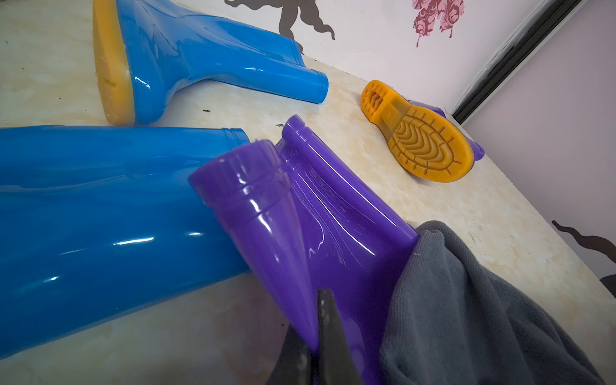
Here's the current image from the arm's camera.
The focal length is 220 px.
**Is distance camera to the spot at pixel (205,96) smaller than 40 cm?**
yes

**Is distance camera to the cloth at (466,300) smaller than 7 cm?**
no

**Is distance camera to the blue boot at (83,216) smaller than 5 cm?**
no

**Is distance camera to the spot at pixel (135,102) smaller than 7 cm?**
no

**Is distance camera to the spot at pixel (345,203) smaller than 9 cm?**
no

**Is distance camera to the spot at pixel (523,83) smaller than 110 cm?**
yes

